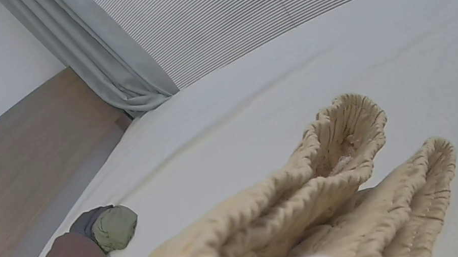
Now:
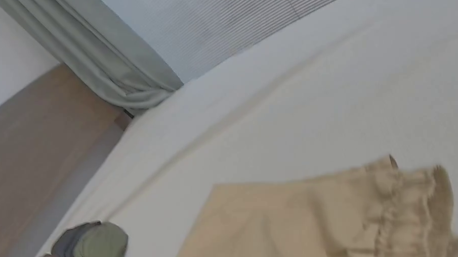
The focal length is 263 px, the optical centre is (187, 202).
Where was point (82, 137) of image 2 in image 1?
[87, 135]
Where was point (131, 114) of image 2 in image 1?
[131, 116]
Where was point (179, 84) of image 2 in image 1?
[175, 90]
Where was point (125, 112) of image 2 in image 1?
[125, 114]
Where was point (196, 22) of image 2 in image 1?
[191, 33]
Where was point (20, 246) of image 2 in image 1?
[33, 232]
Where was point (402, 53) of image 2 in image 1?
[349, 74]
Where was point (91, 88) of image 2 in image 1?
[95, 91]
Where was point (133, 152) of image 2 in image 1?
[136, 149]
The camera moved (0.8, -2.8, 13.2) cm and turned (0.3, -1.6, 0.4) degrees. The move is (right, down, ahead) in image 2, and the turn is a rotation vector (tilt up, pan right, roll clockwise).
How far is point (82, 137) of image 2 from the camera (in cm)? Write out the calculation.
In image 1: (87, 135)
Lens distortion: too large to triangulate
Depth by eye ≈ 109.4 cm
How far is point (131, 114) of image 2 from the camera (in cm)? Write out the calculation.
In image 1: (131, 116)
Lens distortion: small
Without the rotation = (131, 116) rotated by (-0.3, 1.6, -0.4) degrees = (138, 118)
Shift in x = 138 − 131 = 7 px, too small to triangulate
Depth by eye ≈ 131.1 cm
